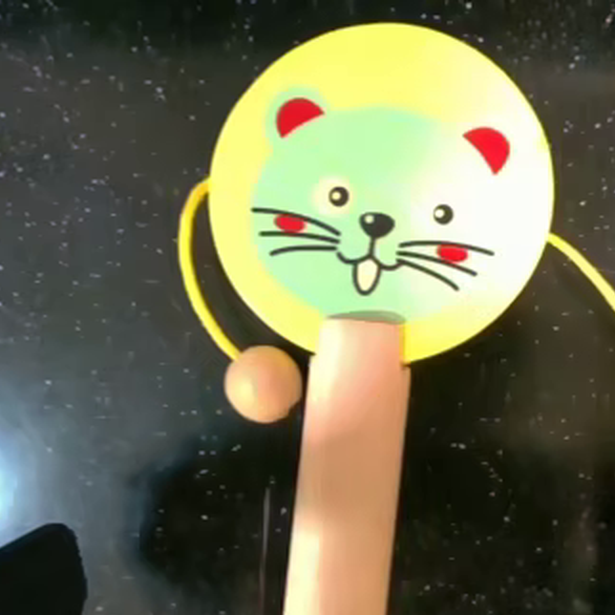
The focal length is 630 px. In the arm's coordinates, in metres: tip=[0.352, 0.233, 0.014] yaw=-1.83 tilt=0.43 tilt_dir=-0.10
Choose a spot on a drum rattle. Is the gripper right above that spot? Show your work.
Drum rattle: pixel (381, 191)
Going straight down, the gripper lands at: (382, 541)
Error right in the image ≈ 0.000 m
Error up in the image ≈ 0.052 m
Image right, in the arm's axes = (cos(yaw), sin(yaw)) = (cos(-1.83), sin(-1.83)) = (-0.256, -0.967)
Image up, in the arm's axes = (-sin(yaw), cos(yaw)) = (0.967, -0.256)
Move = error right × image right + error up × image up = 0.000 × (-0.256, -0.967) + 0.052 × (0.967, -0.256) = (0.050, -0.013) m
Goal = tip + move = (0.352, 0.233) + (0.050, -0.013) = (0.402, 0.220) m
Distance to move = √(0.050² + (-0.013)²) = 0.052 m
Lined up (within 0.02 m)? 0.052 ≥ 0.02, so no
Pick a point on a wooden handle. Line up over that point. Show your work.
Wooden handle: pixel (348, 516)
Going straight down, the gripper lands at: (382, 541)
Error right in the image ≈ -0.004 m
Error up in the image ≈ 0.009 m
Image right, in the arm's axes = (cos(yaw), sin(yaw)) = (cos(-1.83), sin(-1.83)) = (-0.256, -0.967)
Image up, in the arm's axes = (-sin(yaw), cos(yaw)) = (0.967, -0.256)
Move = error right × image right + error up × image up = -0.004 × (-0.256, -0.967) + 0.009 × (0.967, -0.256) = (0.010, 0.002) m
Goal = tip + move = (0.352, 0.233) + (0.010, 0.002) = (0.362, 0.235) m
Distance to move = √(0.010² + 0.002²) = 0.010 m
Lined up already (within 0.02 m)? 0.010 < 0.02, so yes
